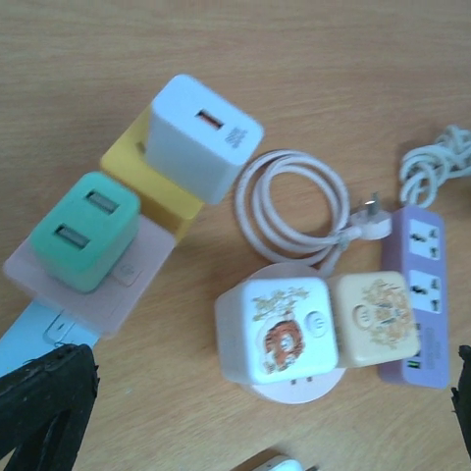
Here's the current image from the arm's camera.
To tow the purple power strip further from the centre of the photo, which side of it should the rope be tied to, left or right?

right

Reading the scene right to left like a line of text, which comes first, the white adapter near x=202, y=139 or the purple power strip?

the purple power strip

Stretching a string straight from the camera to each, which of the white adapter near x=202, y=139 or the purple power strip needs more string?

the purple power strip

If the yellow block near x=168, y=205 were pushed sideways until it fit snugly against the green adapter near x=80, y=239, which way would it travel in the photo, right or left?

left

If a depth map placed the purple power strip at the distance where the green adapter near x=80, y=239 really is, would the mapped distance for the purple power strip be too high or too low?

too low

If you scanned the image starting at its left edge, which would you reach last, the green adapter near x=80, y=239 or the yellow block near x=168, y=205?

the yellow block

